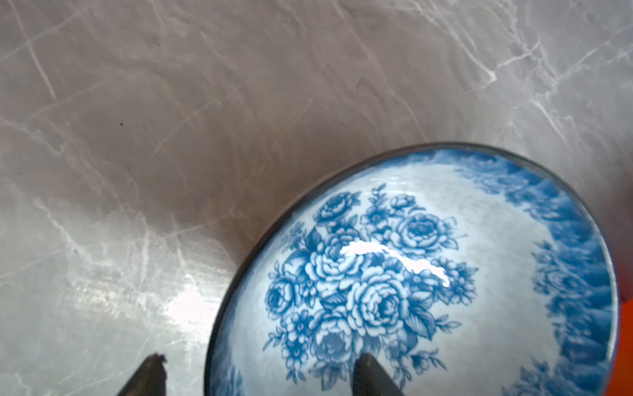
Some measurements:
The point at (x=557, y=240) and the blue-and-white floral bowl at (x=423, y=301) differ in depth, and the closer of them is the point at (x=557, y=240).
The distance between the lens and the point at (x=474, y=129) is 15.6 cm.
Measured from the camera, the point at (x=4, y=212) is 11.2 cm away.
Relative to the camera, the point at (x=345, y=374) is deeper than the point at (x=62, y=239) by 3.1 cm.
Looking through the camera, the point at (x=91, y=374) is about 13.5 cm away.
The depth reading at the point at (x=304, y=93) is 13.3 cm.
